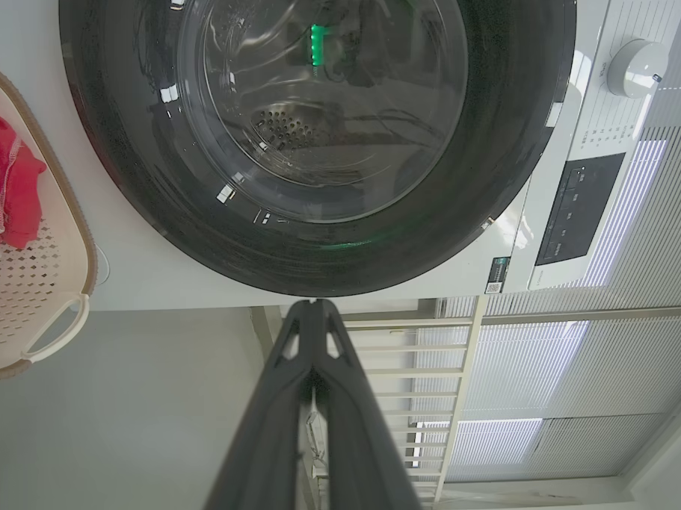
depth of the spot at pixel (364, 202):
48.0 cm.
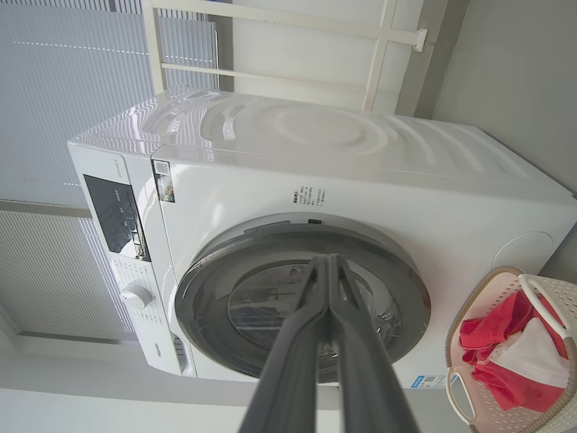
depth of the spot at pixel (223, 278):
48.3 cm.
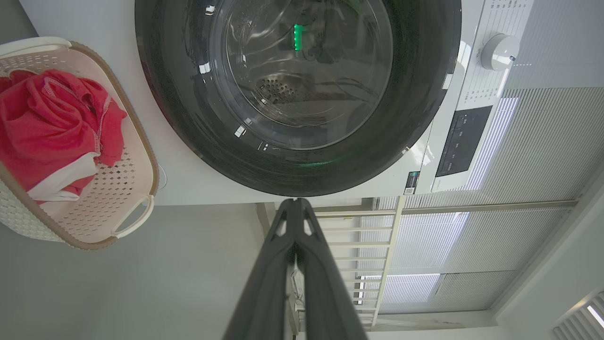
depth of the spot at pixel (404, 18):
32.5 cm.
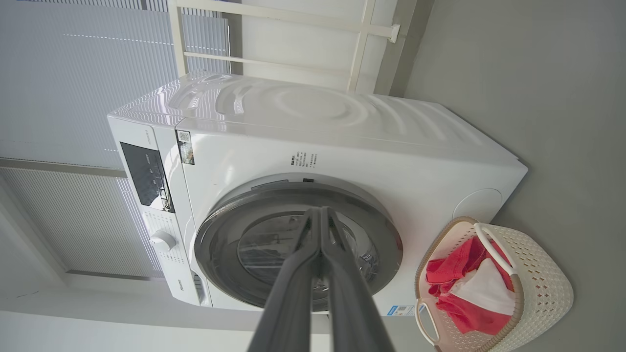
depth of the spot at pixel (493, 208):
50.3 cm.
